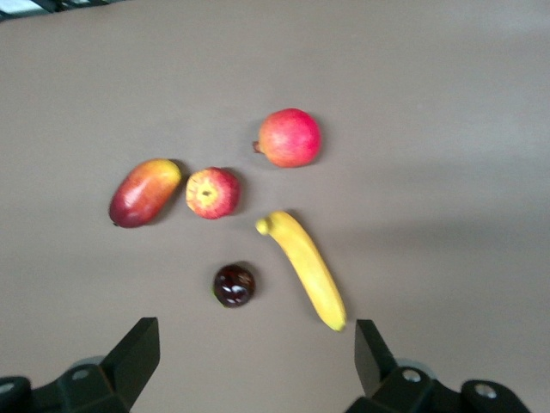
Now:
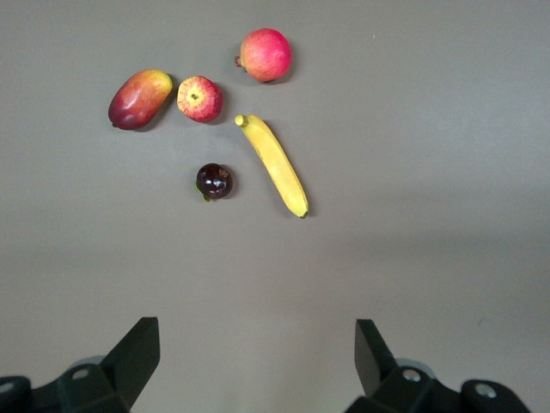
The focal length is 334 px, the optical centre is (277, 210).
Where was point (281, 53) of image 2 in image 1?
[308, 140]
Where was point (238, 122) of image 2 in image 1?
[261, 228]
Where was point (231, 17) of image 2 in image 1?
[247, 93]
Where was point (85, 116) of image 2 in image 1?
[84, 209]
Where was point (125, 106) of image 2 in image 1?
[127, 204]
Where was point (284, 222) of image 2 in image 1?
[319, 328]
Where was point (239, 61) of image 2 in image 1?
[258, 147]
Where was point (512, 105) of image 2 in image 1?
out of view
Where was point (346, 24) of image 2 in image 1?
[385, 94]
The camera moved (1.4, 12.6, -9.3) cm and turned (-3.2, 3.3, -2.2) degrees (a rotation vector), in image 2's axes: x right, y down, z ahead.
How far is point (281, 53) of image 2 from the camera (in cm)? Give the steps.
Same point in image 1: (308, 140)
Lens distortion: small
Without the rotation = (308, 140) rotated by (3.2, -3.3, 2.2) degrees = (292, 121)
Parallax in y = 121 - 53 = 68 px
Pixels from centre = 121 - 210 = -89 px
Depth = (focal length * move down - pixels from centre * move ahead) / parallax = (334 * 12.6 - (-89) * (-9.3)) / 68 = (4208.4 - 827.7) / 68 = 3380.7 / 68 = 49.7 cm
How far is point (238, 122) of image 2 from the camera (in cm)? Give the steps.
Same point in image 1: (261, 228)
Lens distortion: small
Without the rotation = (261, 228) rotated by (3.2, -3.3, 2.2) degrees = (241, 208)
Parallax in y = 208 - 122 = 86 px
Pixels from centre = 208 - 210 = -2 px
Depth = (focal length * move down - pixels from centre * move ahead) / parallax = (334 * 12.6 - (-2) * (-9.3)) / 86 = (4208.4 - 18.6) / 86 = 4189.8 / 86 = 48.7 cm
